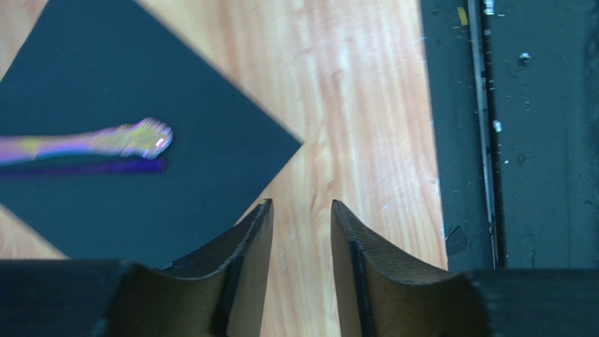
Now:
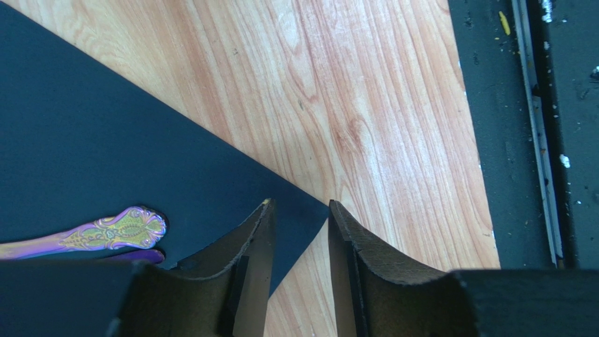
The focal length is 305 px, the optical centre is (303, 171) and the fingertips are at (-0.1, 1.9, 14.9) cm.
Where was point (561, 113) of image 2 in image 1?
[496, 86]
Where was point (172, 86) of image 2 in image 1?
[202, 28]
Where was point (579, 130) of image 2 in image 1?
[509, 101]
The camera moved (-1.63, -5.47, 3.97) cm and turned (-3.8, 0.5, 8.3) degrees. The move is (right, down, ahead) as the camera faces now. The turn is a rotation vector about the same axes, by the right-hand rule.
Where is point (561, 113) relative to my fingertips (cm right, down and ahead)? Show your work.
In image 1: (496, 86)
Lens distortion: small
With the camera's turn undone = (496, 86) rotated by (3.8, -0.5, -8.3) degrees = (481, 37)
Shift in x = 481 - 561 = -80 px
Pixels from centre = 481 - 303 = 178 px
Depth = (focal length × move right - pixels from centre × move ahead) / shift = (305 × (-1.63) - 178 × 3.97) / (-80) = (-497.15 - 706.66) / (-80) = -1203.81 / (-80) = 15.0 cm
Right of the camera ≈ 12.9 cm
Down from the camera ≈ -2.9 cm
Offset = (right, down, depth) - fingertips = (12.9, -2.9, 15.0) - (-0.1, 1.9, 14.9) = (13.0, -4.8, 0.1) cm
Between the fingers? no
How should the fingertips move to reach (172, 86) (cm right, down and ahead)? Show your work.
In image 1: (202, 28)
Lens distortion: small
With the camera's turn undone = (202, 28) rotated by (3.8, -0.5, -8.3) degrees = (174, 19)
Shift in y = 19 - 86 = -67 px
Pixels from centre = 19 - 171 = -152 px
Depth = (focal length × move down - pixels from centre × move ahead) / shift = (305 × (-5.47) - (-152) × 3.97) / (-67) = (-1668.35 - (-603.44)) / (-67) = -1064.91 / (-67) = 15.9 cm
Right of the camera = (x - centre x) × depth / focal length = (172 - 303) × 15.9 / 305 = -6.8 cm
Down from the camera = (y - centre y) × depth / focal length = (86 - 171) × 15.9 / 305 = -4.4 cm
Offset = (right, down, depth) - fingertips = (-6.8, -4.4, 15.9) - (-0.1, 1.9, 14.9) = (-6.7, -6.3, 1.0) cm
Between the fingers? no
